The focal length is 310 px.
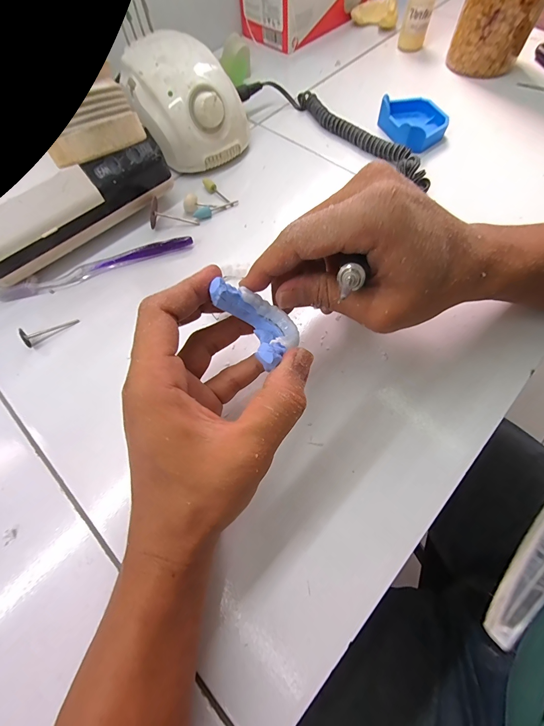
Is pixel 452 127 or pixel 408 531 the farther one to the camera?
pixel 452 127

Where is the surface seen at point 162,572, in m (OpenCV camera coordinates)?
(-0.053, 0.101, 0.151)

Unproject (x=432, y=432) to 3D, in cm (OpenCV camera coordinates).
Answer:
(11.7, 5.1, 22.9)

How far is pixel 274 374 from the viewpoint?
0.517ft

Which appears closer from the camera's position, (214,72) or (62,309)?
(62,309)

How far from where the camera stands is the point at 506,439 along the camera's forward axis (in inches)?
17.27

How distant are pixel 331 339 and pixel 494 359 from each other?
0.428ft

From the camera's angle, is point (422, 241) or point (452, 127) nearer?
point (422, 241)

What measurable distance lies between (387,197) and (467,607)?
0.48m

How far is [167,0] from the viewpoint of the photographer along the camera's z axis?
683mm

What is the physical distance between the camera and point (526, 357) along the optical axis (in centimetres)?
25.0

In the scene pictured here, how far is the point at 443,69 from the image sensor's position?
16.88 inches

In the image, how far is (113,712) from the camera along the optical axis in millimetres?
130

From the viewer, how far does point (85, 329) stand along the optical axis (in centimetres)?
28.3

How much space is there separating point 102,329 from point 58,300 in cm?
5.6

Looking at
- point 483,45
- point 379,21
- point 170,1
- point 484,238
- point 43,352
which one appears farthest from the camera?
point 170,1

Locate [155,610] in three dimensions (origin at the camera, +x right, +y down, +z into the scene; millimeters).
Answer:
(-55, 116, 146)

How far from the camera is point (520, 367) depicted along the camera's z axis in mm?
246

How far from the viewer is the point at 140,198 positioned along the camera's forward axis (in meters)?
0.31

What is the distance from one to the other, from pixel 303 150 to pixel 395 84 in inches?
9.63

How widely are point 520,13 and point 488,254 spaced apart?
408 mm

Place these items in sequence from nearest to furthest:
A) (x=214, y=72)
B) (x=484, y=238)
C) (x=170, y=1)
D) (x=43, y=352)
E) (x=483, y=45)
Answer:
(x=484, y=238) < (x=43, y=352) < (x=214, y=72) < (x=483, y=45) < (x=170, y=1)

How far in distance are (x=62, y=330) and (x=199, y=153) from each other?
0.23 metres
